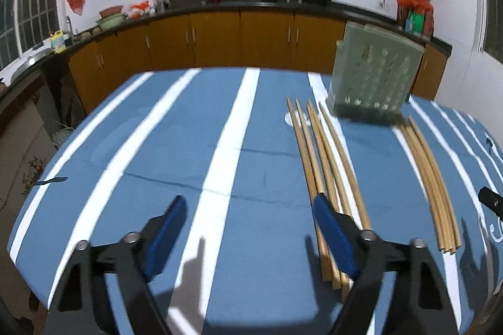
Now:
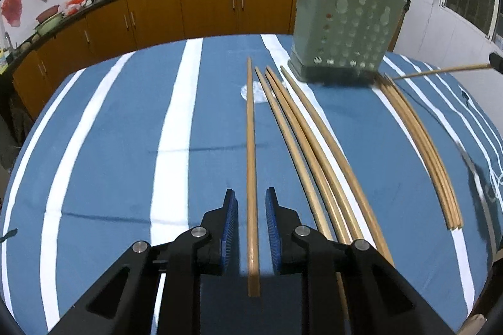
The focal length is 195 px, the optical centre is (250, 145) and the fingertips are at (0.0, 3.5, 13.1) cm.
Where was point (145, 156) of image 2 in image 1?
[205, 147]
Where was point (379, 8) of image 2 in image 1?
[400, 58]
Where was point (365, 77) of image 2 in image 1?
[387, 118]
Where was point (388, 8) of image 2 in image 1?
[407, 59]
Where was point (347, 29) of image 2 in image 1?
[372, 75]
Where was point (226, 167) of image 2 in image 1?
[266, 165]
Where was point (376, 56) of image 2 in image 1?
[397, 100]
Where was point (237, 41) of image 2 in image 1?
[287, 77]
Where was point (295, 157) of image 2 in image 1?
[316, 167]
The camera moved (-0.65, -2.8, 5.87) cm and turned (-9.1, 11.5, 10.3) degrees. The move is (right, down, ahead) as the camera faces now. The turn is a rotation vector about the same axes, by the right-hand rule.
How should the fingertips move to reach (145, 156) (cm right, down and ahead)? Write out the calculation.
Same point in image 1: (205, 147)
Lens distortion: significant, but it mostly cancels in the depth
Without the rotation = (205, 147) rotated by (9.1, -11.5, -10.3) degrees = (159, 127)
Shift in y = 127 - 156 = -29 px
Pixels from centre = 127 - 145 = -18 px
Depth = (focal length * move down - pixels from centre * move ahead) / shift = (195 * (-2.8) - (-18) * 5.87) / (-29) = (-546 - (-105.66)) / (-29) = -440.34 / (-29) = 15.2 cm
Right of the camera: about -9.1 cm
Down from the camera: about 0.9 cm
Offset = (right, down, depth) - fingertips = (-9.1, 0.9, 15.2) - (0.0, 3.5, 13.1) = (-9.1, -2.6, 2.1) cm
Between the fingers? no
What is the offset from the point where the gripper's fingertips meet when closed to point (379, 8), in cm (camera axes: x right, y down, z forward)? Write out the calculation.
Same point in image 1: (400, 58)
Lens distortion: significant, but it mostly cancels in the depth
Without the rotation = (400, 58) rotated by (9.1, -11.5, -10.3) degrees = (337, 9)
Shift in x = 337 - 379 = -42 px
Pixels from centre = 337 - 250 = 87 px
Depth = (focal length * move right - pixels from centre * move ahead) / shift = (195 * (-0.65) - 87 * 5.87) / (-42) = (-126.75 - 510.69) / (-42) = -637.44 / (-42) = 15.2 cm
Right of the camera: about 15.7 cm
Down from the camera: about -16.6 cm
Offset = (right, down, depth) - fingertips = (15.7, -16.6, 15.2) - (0.0, 3.5, 13.1) = (15.7, -20.1, 2.1) cm
Between the fingers? no
